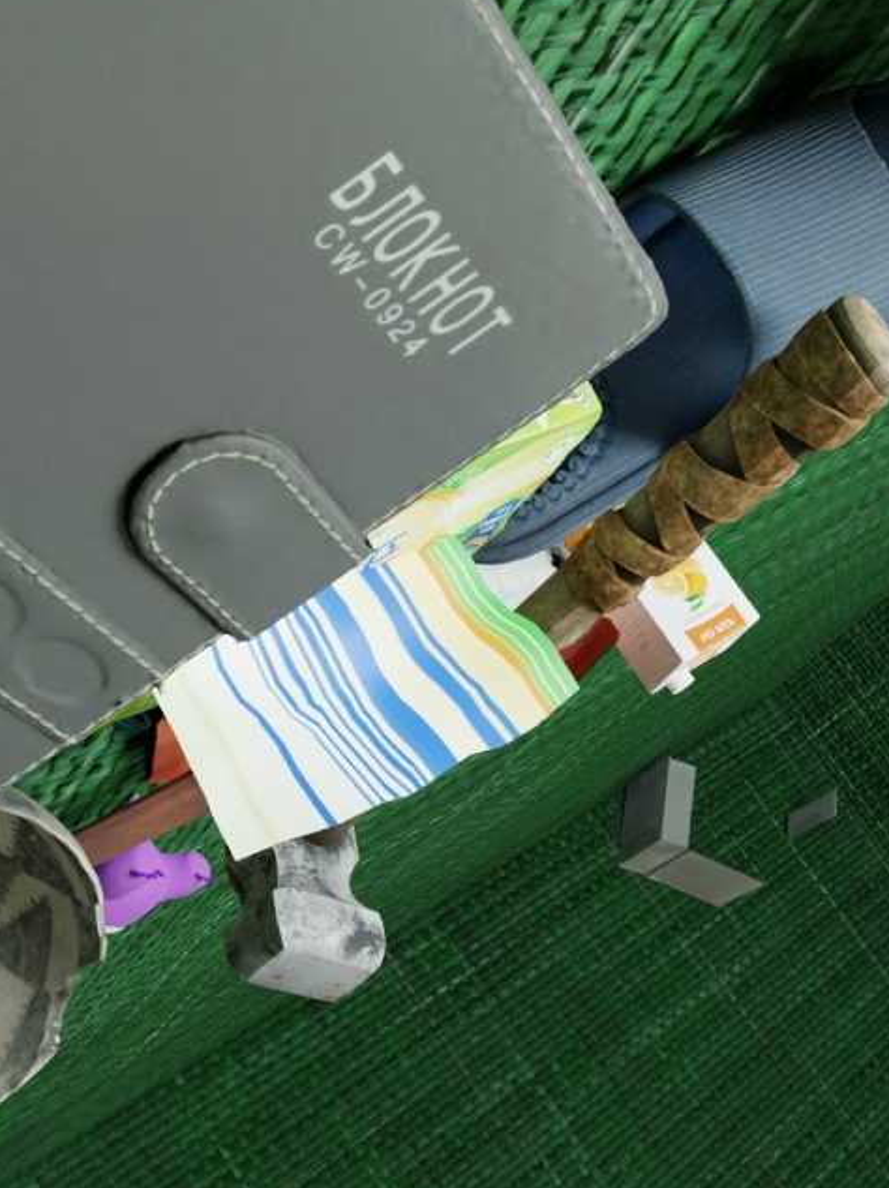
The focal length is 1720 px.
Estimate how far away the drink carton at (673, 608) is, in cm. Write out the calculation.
Endpoints: (628, 666), (738, 584)
True span ≈ 7.2 cm
Span in pixels = √((738 - 628)² + (666 - 584)²) = 137 px
Depth = focal length · true span / span in pixels = 1720 · 7.2 / 137 = 90.4 cm
